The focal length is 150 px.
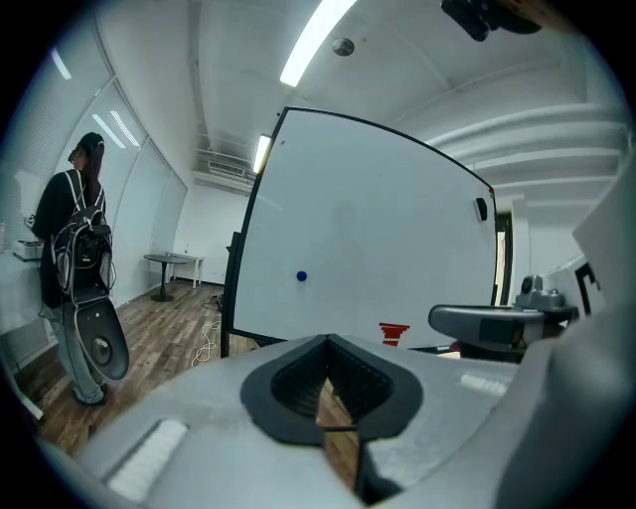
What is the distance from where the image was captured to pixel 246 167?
3236 millimetres

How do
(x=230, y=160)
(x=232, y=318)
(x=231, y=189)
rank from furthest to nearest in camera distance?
1. (x=231, y=189)
2. (x=230, y=160)
3. (x=232, y=318)

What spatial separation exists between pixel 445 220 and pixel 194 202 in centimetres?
491.1

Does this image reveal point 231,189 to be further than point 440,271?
Yes

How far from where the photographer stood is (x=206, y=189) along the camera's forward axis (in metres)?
3.344

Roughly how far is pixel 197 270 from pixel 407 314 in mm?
4338

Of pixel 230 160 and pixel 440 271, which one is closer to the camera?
pixel 440 271

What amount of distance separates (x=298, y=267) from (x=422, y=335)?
54.0cm

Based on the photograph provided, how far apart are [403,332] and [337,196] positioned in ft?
1.768

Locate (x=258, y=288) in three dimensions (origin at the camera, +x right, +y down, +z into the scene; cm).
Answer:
(-19.5, 10.2, 44.4)

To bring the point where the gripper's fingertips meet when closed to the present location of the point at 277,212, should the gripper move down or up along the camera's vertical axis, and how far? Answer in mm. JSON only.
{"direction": "up", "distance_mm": 195}

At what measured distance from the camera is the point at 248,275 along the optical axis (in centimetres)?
44.4

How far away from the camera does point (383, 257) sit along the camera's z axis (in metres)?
0.477

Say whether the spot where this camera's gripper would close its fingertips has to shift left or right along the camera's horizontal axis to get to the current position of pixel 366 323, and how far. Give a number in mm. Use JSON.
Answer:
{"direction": "right", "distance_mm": 142}

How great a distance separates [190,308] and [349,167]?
296.4 cm

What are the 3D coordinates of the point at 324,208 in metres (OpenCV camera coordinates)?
(0.011, -0.155, 0.470)

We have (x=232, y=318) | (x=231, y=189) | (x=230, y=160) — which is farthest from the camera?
(x=231, y=189)

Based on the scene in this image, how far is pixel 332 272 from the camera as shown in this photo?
463 millimetres

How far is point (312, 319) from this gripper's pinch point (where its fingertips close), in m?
0.374

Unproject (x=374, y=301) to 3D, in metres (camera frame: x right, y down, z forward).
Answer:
(0.175, 0.150, 0.468)

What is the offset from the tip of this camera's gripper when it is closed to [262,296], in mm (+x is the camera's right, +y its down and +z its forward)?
(-190, 74, 334)

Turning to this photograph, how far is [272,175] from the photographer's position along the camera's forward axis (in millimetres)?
463

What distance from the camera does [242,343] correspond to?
1571 millimetres

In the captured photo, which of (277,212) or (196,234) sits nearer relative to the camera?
(277,212)

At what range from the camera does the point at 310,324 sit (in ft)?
1.479

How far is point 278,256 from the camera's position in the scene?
45.3cm

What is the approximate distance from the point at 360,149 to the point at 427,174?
30.9cm
